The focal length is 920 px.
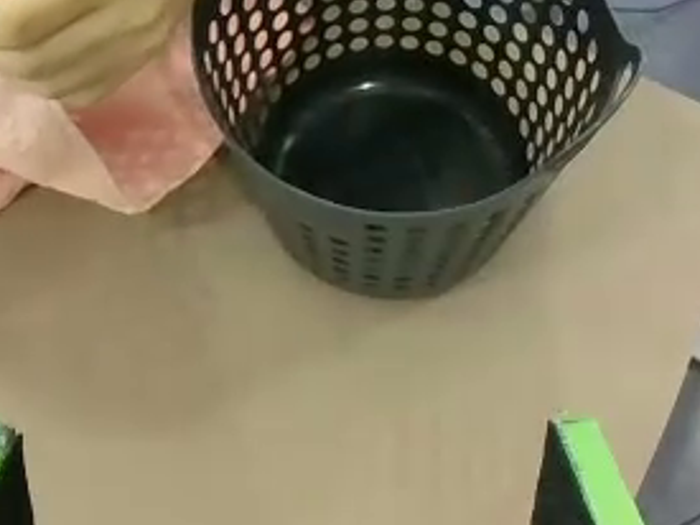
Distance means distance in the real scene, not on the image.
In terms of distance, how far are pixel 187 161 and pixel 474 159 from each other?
223 mm

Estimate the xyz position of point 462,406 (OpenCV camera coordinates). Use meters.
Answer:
(0.079, 0.101, 0.636)

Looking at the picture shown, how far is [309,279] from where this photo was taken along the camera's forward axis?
0.670 meters

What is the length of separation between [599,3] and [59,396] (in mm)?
451

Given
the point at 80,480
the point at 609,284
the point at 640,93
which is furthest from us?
the point at 640,93

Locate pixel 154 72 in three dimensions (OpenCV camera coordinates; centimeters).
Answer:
(-15.6, -15.2, 71.5)

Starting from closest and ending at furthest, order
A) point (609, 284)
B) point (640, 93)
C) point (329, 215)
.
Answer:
point (329, 215) < point (609, 284) < point (640, 93)

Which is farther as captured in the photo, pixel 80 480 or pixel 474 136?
pixel 474 136

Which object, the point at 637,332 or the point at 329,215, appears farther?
the point at 637,332

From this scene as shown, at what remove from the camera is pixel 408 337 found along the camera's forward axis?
654 mm

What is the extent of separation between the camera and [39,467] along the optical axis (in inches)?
24.21

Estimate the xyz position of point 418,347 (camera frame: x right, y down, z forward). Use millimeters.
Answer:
(49, 61, 651)

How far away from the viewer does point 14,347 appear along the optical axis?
0.647 m

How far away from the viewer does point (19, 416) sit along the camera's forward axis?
2.060ft

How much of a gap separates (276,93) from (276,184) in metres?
0.205

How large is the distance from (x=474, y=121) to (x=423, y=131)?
0.041 m

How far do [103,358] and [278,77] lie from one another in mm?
242

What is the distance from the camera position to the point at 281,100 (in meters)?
0.683

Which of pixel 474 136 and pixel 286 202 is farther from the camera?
pixel 474 136

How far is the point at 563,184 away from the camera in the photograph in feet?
2.298

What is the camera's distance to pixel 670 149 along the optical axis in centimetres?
71.2

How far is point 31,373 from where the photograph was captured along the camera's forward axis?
2.099 feet

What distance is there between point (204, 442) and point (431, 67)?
329mm
